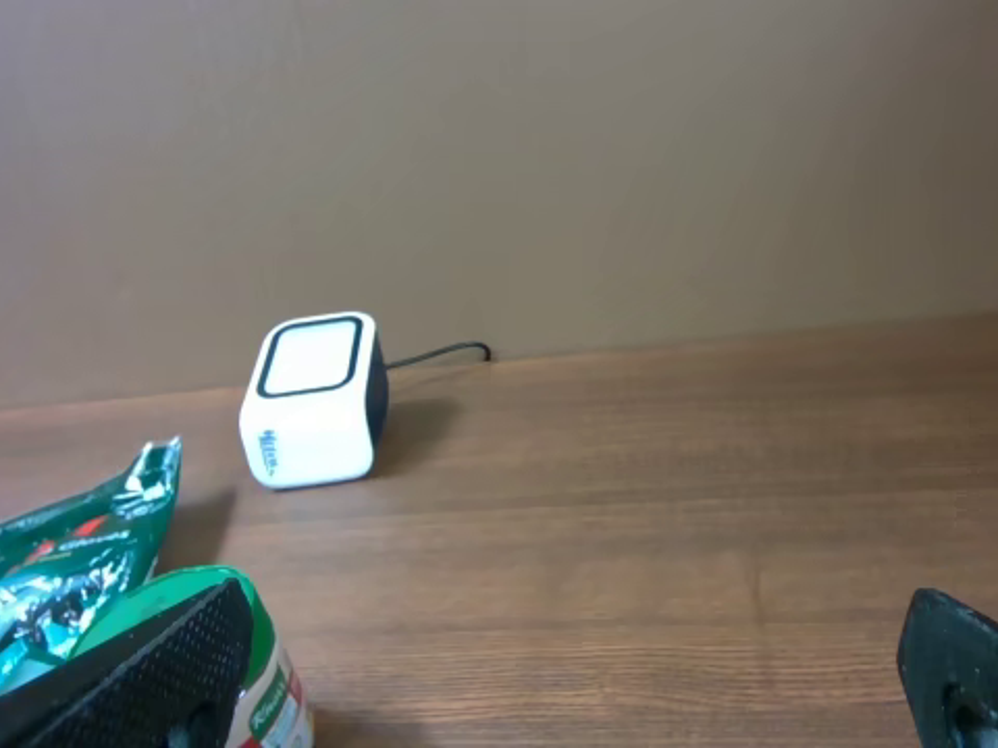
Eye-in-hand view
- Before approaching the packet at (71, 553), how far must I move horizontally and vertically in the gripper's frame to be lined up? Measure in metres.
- 0.285 m left, then 0.178 m down.
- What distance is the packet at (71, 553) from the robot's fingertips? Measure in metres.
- 0.405 m.
